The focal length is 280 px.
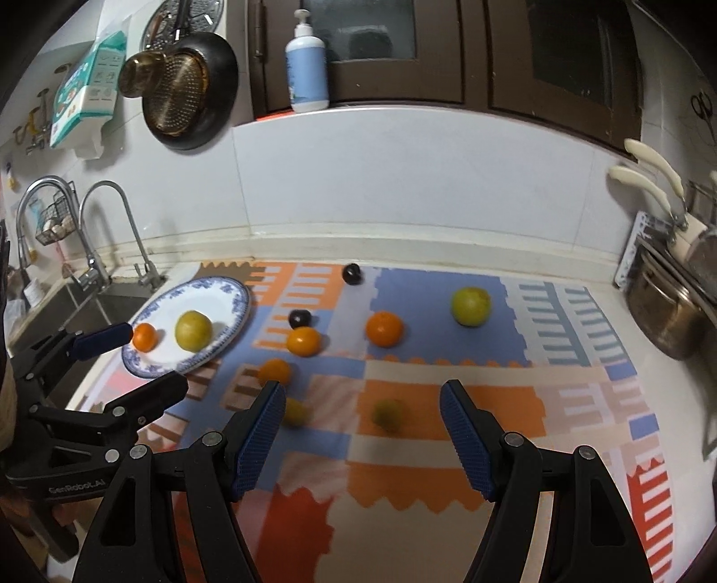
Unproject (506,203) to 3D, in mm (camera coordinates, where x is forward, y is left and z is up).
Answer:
(362, -221, 162)

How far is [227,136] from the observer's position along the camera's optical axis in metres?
0.35

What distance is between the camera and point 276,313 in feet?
1.16

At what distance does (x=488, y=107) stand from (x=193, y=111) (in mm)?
464

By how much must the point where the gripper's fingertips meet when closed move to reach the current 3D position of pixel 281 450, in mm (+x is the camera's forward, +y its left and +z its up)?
(78, 70, -84)

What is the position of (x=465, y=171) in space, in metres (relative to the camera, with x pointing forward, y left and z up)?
(0.345, -0.149, 0.200)

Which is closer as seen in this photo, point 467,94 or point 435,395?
point 435,395

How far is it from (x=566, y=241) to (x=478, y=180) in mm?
197

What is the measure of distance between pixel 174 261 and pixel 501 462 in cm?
65.9

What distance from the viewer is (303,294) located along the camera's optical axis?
1.253ft

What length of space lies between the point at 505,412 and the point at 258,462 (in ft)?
0.75

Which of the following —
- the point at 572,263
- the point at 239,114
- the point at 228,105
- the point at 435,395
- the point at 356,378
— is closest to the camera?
the point at 435,395

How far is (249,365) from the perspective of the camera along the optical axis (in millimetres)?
283

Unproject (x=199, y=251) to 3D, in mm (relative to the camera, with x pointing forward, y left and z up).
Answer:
(488, 335, 117)

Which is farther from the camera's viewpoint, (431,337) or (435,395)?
(431,337)

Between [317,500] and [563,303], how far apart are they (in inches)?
16.10

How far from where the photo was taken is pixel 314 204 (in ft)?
1.36

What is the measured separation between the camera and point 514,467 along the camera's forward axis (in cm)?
6.0

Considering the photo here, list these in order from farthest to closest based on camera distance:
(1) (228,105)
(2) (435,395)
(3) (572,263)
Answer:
(3) (572,263) → (1) (228,105) → (2) (435,395)

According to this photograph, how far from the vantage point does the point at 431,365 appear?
27.6cm

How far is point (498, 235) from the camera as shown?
1.298 feet

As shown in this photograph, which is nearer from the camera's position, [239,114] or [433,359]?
[433,359]

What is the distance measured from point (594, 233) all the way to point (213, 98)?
0.66m

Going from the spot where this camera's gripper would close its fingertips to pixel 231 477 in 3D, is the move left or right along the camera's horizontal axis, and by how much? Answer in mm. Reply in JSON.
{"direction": "left", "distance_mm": 38}

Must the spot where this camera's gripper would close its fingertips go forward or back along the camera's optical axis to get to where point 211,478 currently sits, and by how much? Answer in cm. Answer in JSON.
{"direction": "back", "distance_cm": 7.4}

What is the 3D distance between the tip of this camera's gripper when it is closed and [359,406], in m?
0.12

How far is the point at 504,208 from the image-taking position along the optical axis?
14.46 inches
